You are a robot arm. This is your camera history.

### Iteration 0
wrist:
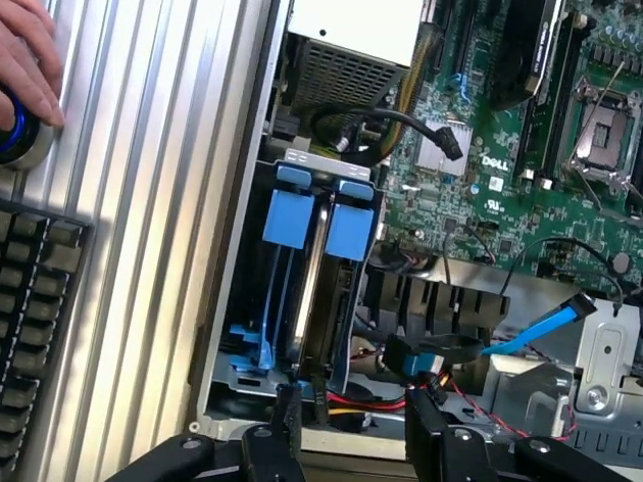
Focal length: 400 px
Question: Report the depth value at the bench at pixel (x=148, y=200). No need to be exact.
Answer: 34 centimetres

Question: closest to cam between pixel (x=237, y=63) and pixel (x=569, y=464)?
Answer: Pixel (x=569, y=464)

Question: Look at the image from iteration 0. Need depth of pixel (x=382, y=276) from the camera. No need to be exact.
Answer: 28 centimetres


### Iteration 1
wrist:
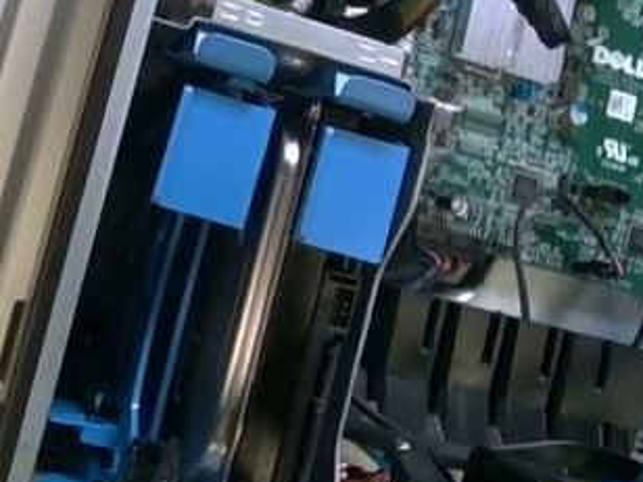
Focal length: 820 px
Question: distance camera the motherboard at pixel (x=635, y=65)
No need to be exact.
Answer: 36 centimetres

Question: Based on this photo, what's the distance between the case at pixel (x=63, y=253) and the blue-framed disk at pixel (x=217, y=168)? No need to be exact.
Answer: 4 centimetres

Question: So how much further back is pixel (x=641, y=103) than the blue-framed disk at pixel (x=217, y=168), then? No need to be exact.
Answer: 20 centimetres


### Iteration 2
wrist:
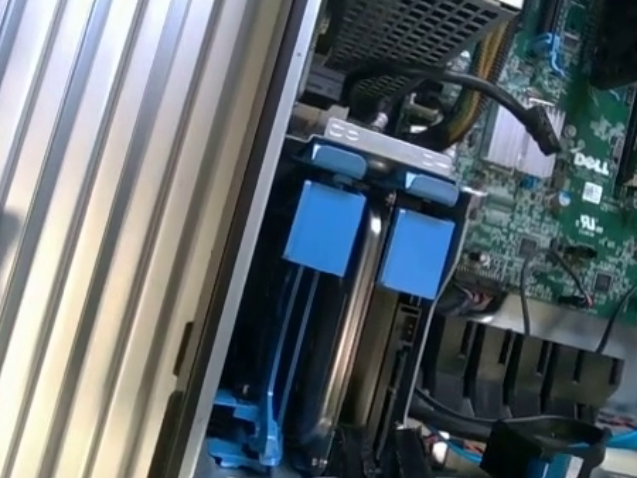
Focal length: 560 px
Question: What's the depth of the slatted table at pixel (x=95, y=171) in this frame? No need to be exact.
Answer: 31 centimetres

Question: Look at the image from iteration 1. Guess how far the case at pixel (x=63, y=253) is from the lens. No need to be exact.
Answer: 15 centimetres

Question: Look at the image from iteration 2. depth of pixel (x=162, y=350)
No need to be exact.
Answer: 32 centimetres

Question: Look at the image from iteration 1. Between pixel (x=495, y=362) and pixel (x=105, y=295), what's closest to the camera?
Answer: Pixel (x=105, y=295)

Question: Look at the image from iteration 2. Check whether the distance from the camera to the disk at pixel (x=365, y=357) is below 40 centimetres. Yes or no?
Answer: Yes

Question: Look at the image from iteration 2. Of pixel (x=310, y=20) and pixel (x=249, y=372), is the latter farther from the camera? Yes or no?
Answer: Yes

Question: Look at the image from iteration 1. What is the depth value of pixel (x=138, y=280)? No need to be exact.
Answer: 20 centimetres

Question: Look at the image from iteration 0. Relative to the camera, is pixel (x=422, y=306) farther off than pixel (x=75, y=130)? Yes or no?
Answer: No

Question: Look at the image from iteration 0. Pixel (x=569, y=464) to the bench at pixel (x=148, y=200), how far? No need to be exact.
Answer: 33 centimetres

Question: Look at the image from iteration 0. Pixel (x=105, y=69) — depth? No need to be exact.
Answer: 33 centimetres

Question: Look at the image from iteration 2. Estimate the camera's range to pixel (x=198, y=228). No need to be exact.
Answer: 33 centimetres

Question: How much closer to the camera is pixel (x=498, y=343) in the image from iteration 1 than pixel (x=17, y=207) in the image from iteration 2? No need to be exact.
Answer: 4 centimetres

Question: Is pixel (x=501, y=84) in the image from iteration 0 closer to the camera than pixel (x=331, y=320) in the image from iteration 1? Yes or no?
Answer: No

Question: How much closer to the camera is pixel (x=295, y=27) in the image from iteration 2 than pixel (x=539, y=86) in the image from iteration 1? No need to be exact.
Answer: 19 centimetres

